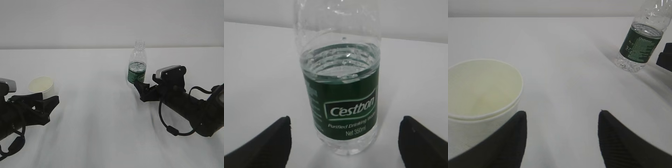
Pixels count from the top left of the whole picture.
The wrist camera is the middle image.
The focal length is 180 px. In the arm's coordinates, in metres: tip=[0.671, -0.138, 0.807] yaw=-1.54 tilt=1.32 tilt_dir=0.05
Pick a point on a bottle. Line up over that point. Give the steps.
Bottle: pixel (340, 94)
Spot straight below the gripper: (346, 164)
Offset right in the image ≈ -0.002 m
Offset up in the image ≈ 0.011 m
Image right, in the arm's axes = (cos(yaw), sin(yaw)) = (cos(-1.54), sin(-1.54)) = (0.031, -1.000)
Image up, in the arm's axes = (-sin(yaw), cos(yaw)) = (1.000, 0.031)
Move = offset right × image right + offset up × image up = -0.002 × (0.031, -1.000) + 0.011 × (1.000, 0.031) = (0.011, 0.002) m
Goal = tip + move = (0.671, -0.138) + (0.011, 0.002) = (0.682, -0.136) m
Distance to move = √(0.011² + 0.002²) = 0.011 m
Lined up already (within 0.02 m)? 0.011 < 0.02, so yes
